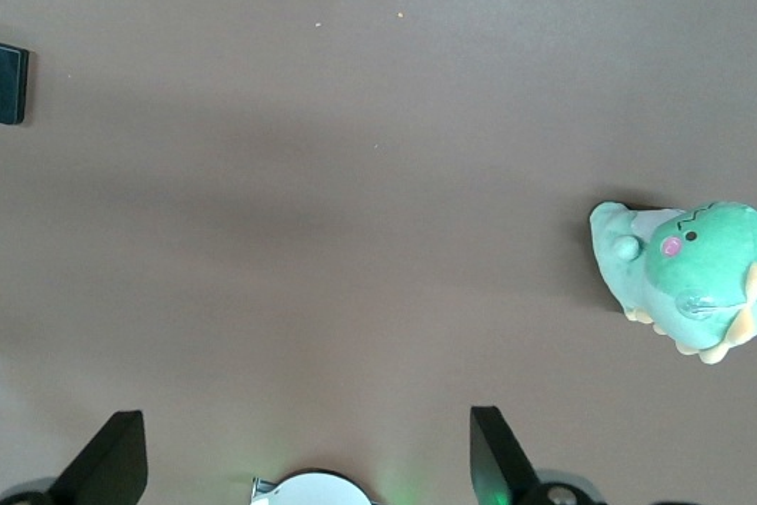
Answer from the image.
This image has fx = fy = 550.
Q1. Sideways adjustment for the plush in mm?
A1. 296 mm to the right

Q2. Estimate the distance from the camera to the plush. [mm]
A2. Roughly 433 mm

